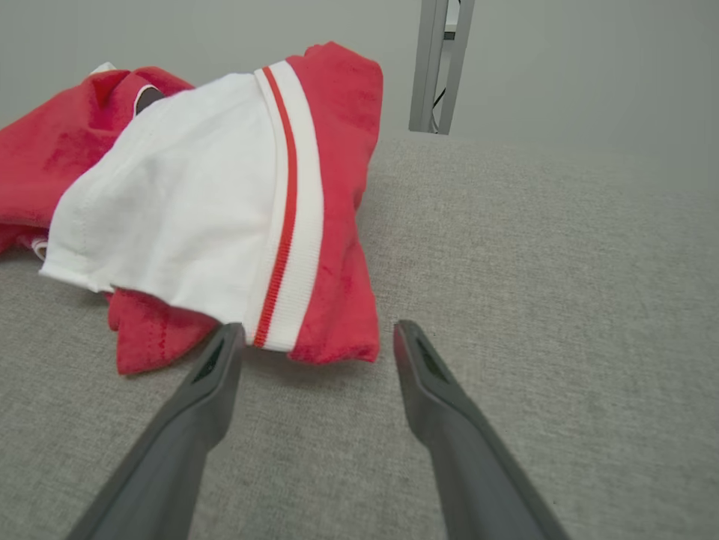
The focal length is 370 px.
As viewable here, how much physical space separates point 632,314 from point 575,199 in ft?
0.328

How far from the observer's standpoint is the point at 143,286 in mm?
118

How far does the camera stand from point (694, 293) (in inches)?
7.19

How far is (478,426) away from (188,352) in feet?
0.367

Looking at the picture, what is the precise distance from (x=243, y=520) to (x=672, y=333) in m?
0.179

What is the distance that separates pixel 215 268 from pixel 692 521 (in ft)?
0.532

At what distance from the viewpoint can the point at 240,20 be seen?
1.861 ft

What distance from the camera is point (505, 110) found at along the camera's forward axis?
591 mm

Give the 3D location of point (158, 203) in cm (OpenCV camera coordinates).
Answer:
(-7.3, -2.4, 12.8)

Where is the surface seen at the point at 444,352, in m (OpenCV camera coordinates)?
(0.032, 0.032, 0.146)

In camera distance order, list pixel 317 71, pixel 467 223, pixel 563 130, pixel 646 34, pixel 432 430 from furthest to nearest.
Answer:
pixel 563 130 → pixel 646 34 → pixel 467 223 → pixel 317 71 → pixel 432 430

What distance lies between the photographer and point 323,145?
14.2 cm

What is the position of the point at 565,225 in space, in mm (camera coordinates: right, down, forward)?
(112, -24, 220)

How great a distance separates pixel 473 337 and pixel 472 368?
0.015 meters

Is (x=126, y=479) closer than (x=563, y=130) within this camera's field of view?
Yes

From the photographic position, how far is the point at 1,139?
0.190 metres

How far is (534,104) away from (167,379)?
2.022 ft

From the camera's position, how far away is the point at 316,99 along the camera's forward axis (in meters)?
0.163

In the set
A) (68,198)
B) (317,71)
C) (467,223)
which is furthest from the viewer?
(467,223)

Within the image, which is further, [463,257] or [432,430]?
[463,257]

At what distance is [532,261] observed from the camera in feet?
0.627

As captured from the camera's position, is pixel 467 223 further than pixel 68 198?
Yes

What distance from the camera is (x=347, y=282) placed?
0.418 feet
